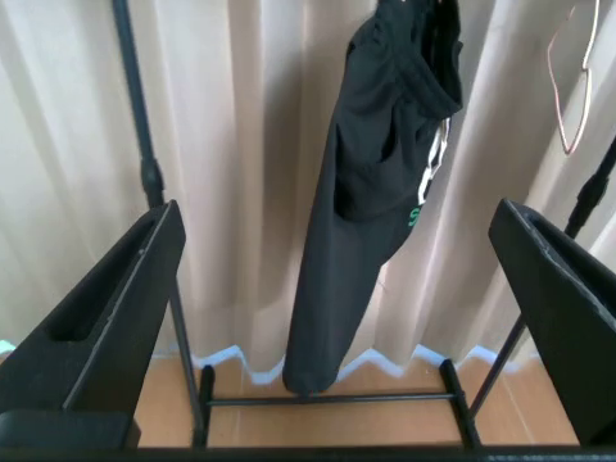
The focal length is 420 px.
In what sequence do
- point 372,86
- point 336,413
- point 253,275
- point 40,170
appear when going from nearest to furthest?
1. point 372,86
2. point 40,170
3. point 253,275
4. point 336,413

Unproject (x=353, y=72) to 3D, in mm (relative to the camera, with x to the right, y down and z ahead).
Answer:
(49, -173, 459)

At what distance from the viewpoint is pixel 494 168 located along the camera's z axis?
36.15 inches

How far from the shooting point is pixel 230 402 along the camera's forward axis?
3.985 feet

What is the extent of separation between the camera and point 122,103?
76.9cm

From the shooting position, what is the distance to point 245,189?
890 mm

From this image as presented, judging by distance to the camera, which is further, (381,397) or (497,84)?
(381,397)

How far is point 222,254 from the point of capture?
1.030 m

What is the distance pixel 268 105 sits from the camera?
0.752 meters

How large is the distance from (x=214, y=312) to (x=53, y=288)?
0.416 m

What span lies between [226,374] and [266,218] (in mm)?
633

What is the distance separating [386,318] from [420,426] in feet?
1.057

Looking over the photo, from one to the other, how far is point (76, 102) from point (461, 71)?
68.8cm

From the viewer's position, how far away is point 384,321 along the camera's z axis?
1.249 m

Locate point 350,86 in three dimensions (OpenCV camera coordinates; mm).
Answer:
(46, -158, 458)

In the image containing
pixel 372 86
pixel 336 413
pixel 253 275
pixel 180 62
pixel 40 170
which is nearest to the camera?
pixel 372 86

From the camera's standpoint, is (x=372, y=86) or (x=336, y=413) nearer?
(x=372, y=86)

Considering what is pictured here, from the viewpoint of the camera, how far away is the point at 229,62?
729mm

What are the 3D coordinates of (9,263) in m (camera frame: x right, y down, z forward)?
(-0.726, 0.079, 1.014)

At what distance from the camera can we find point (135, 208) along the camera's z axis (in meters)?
0.925

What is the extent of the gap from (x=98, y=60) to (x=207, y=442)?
0.968 m

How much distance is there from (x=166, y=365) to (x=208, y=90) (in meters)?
0.912

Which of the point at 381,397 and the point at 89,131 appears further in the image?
the point at 381,397
